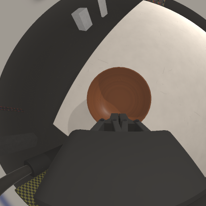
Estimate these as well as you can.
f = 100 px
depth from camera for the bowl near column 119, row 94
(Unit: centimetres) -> 26.2 cm
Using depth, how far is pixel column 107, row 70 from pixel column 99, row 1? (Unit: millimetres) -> 2005 mm
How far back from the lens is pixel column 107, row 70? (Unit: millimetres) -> 229 mm
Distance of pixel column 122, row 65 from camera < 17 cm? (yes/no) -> no
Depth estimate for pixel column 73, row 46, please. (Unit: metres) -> 1.479 m
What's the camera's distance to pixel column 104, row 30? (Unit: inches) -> 55.8 in
